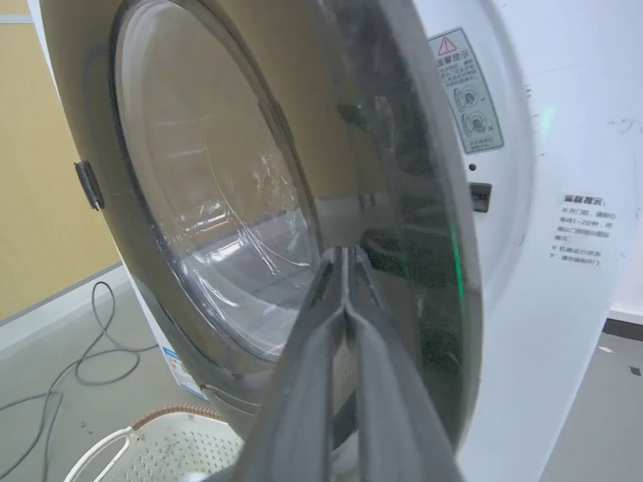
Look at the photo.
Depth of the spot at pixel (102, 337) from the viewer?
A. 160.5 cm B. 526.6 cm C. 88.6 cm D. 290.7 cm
C
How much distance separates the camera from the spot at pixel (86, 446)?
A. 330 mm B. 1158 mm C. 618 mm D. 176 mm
C
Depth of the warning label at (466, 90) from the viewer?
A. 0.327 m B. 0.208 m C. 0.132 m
B
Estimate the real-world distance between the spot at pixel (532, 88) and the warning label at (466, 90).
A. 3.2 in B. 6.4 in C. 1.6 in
C
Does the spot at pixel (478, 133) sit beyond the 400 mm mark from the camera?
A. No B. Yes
A
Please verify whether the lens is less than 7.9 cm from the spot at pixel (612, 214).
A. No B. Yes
A
